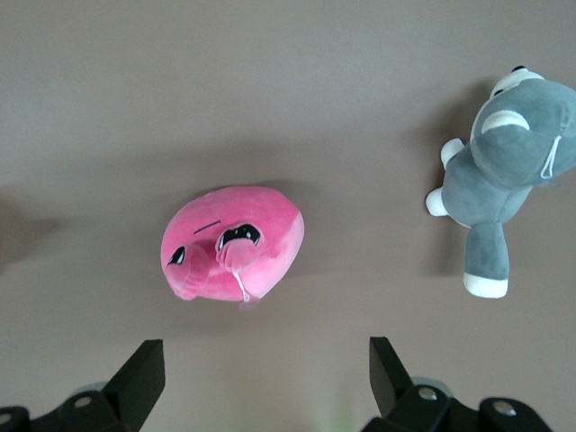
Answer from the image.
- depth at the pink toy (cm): 33.9
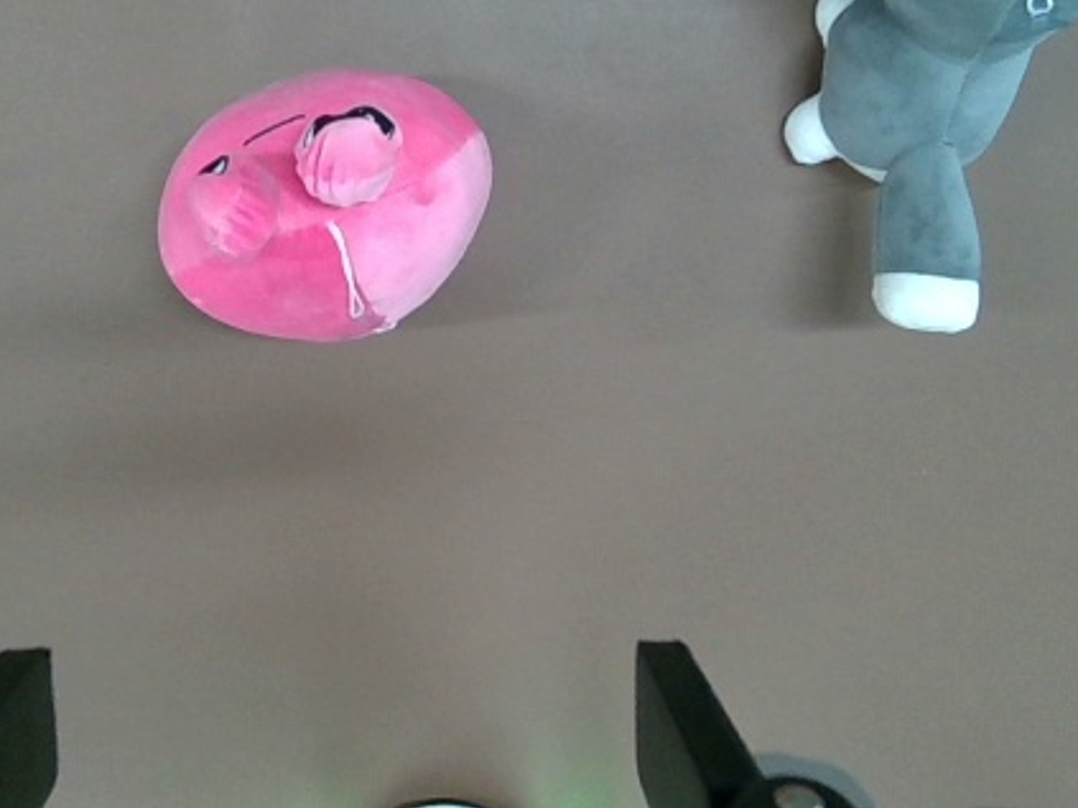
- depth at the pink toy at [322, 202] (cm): 47.7
